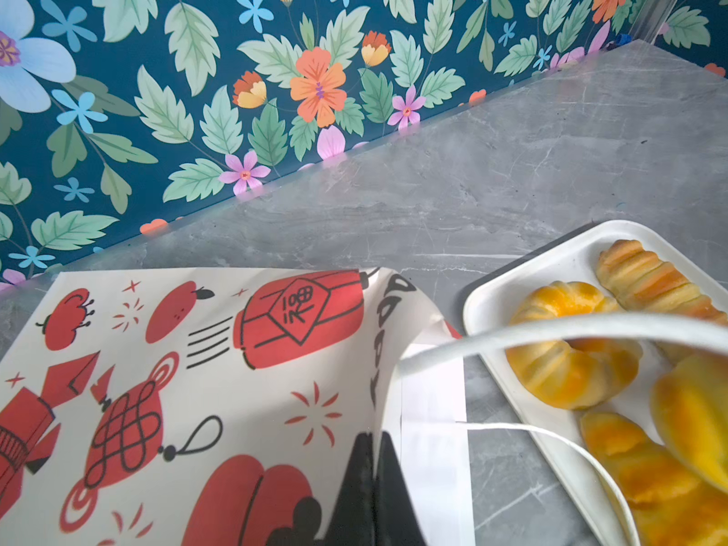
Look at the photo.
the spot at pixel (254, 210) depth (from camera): 38.2 centimeters
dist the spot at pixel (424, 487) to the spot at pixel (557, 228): 27.5 centimeters
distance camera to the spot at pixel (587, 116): 41.5 centimeters
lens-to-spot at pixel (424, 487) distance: 21.0 centimeters
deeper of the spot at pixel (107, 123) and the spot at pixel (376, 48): the spot at pixel (376, 48)
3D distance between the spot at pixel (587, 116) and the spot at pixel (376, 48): 30.3 centimeters
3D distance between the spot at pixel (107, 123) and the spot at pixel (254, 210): 15.4 centimeters
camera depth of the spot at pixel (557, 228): 32.4 centimeters
